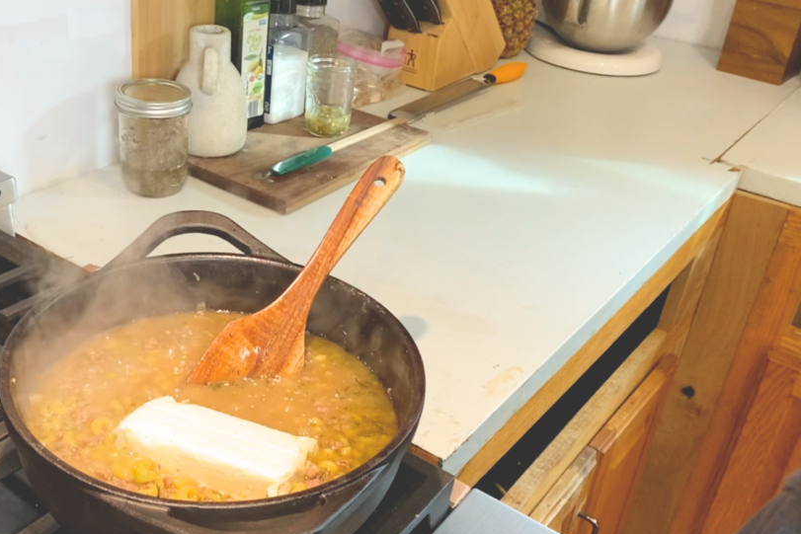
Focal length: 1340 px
> will need to grip the block of cream cheese at x=215, y=447, how wide is it
Use mm. Number only.
49
> Tell me the distance from the viewpoint to the block of cream cheese at x=215, y=447. Use mm. Number only.
890
> If I drew a straight line from the block of cream cheese at x=215, y=447 to the wooden spoon at x=291, y=310, how long would it be? Use mm. Number only.
143
> Before I go further, how long is the mason jar with lid at x=153, y=135? Use mm. Number only.
112
> Find the depth of the mason jar with lid at x=153, y=135. Use mm. Number only.
1267
